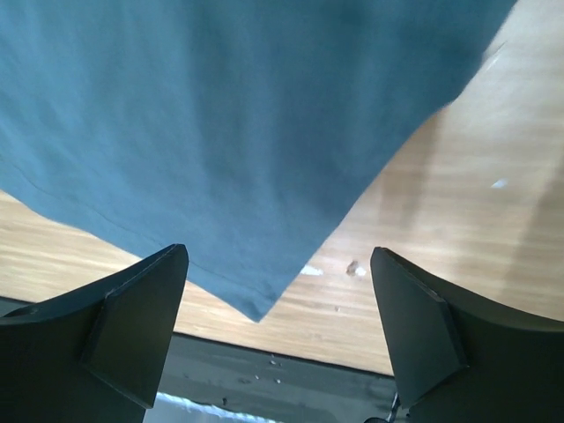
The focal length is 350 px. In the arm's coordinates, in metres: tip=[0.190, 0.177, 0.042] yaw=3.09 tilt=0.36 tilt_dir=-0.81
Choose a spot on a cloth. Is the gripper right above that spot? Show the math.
Cloth: at (224, 128)
Spot straight below the gripper: (293, 214)
Gap right in the image: about -0.032 m
Gap up in the image: about 0.041 m
Image right, in the arm's axes = (cos(yaw), sin(yaw)) = (cos(3.09), sin(3.09)) = (-0.999, 0.052)
Image up, in the arm's axes = (-sin(yaw), cos(yaw)) = (-0.052, -0.999)
Move = gap right * image right + gap up * image up = -0.032 * (-0.999, 0.052) + 0.041 * (-0.052, -0.999) = (0.030, -0.043) m
Target = tip + move = (0.190, 0.177) + (0.030, -0.043) = (0.220, 0.134) m
Distance to move = sqrt(0.030^2 + (-0.043)^2) = 0.052 m
Lined up (within 0.02 m)? 0.052 >= 0.02, so no
